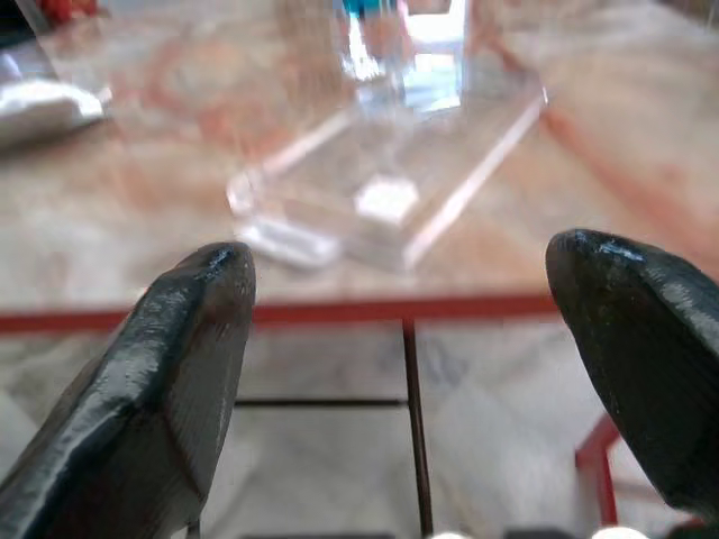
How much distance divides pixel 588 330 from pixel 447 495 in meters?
0.814

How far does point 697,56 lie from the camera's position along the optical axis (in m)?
0.329

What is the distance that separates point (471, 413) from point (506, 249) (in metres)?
0.777

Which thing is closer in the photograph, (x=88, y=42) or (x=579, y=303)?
(x=579, y=303)

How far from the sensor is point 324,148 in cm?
29.3

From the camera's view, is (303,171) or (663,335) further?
(303,171)

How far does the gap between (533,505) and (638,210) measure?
0.740m

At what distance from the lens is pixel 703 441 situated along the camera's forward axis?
0.203 ft

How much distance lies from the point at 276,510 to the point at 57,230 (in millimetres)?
712

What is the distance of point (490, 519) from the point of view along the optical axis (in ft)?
2.491

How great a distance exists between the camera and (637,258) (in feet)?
0.240

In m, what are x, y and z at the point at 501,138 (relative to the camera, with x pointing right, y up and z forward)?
(0.088, 0.074, 0.271)

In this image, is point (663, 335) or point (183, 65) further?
point (183, 65)

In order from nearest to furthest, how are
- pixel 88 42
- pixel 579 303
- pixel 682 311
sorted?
pixel 682 311 < pixel 579 303 < pixel 88 42

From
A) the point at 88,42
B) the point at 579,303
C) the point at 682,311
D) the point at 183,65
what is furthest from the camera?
the point at 88,42

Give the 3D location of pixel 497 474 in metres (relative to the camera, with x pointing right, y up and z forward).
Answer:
(0.255, -0.382, 0.807)

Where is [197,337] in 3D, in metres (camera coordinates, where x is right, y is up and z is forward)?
(-0.022, -0.011, 0.065)

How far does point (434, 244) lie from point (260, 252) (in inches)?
3.22

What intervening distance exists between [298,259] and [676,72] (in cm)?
30.1

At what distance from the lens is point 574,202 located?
0.701 feet

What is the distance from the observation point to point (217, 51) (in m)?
0.542

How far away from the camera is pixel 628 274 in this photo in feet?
0.239

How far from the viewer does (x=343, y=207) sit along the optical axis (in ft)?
0.773
